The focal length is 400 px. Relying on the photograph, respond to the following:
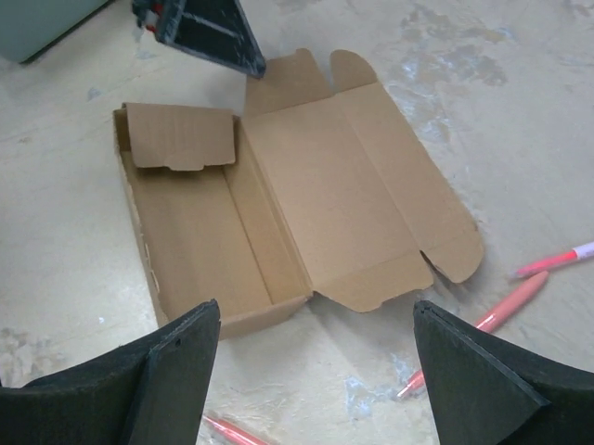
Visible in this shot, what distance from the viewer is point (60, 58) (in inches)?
19.25

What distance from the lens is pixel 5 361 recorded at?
358 millimetres

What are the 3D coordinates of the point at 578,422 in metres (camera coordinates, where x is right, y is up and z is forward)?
(0.039, -0.028, 0.053)

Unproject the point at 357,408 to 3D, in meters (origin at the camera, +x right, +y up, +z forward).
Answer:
(0.045, -0.136, 0.289)

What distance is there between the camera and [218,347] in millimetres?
327

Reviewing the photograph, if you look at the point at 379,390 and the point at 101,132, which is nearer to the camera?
the point at 379,390

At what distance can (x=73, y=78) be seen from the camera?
18.60 inches

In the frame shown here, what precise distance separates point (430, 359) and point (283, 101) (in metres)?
0.292

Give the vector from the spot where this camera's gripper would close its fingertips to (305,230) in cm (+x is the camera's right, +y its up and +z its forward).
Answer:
(0.0, 2.2, 16.8)

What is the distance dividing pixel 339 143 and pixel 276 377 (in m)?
0.203

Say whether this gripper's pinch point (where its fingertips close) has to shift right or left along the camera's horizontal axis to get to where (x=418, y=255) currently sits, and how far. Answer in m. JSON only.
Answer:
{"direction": "right", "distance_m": 0.086}

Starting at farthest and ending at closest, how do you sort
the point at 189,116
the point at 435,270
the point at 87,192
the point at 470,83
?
the point at 87,192 → the point at 470,83 → the point at 189,116 → the point at 435,270

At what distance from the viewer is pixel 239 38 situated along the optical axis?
0.311 metres

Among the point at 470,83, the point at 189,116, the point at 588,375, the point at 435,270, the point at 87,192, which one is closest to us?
the point at 588,375

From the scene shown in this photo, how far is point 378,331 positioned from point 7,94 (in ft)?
1.609

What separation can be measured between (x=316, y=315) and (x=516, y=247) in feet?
0.554

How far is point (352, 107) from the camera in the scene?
37.7 cm

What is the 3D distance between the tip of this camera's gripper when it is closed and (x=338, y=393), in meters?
0.180

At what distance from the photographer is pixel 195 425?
120mm

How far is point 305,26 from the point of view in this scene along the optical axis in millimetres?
437

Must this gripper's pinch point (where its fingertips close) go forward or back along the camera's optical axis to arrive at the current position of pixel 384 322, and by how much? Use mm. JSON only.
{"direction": "forward", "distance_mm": 161}

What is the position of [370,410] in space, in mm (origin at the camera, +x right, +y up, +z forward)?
(54, -137, 287)

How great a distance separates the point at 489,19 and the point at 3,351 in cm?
55.2

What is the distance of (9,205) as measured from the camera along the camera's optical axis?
42.1 centimetres

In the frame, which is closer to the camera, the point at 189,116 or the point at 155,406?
the point at 155,406

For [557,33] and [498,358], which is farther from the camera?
[557,33]

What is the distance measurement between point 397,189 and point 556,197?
13.0 centimetres
